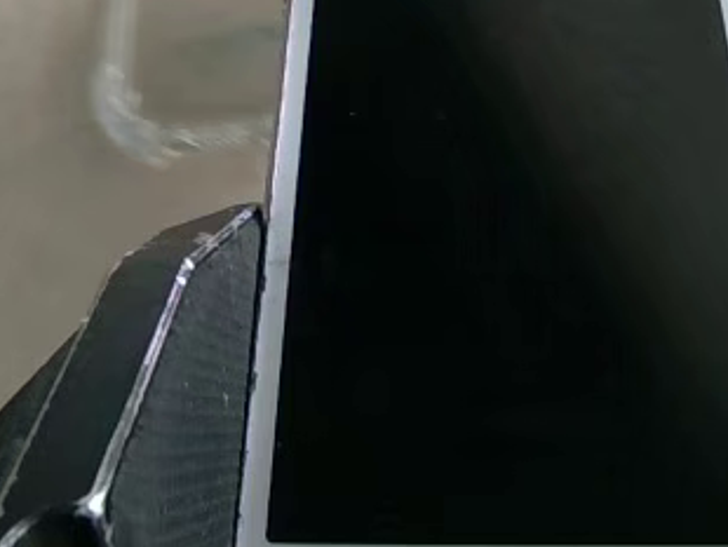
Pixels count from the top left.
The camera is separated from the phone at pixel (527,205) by 3.8in.
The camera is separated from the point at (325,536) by 3.4in.
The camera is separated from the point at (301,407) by 3.5in.
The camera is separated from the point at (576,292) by 3.6in.
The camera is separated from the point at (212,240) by 3.3in.
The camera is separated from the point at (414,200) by 3.9in.
